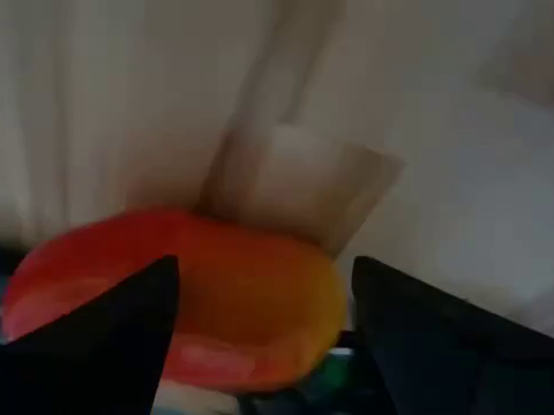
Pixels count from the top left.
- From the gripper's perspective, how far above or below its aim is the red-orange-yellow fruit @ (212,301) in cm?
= 0.8 down
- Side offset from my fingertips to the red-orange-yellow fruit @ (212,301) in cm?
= 1.8 to the left
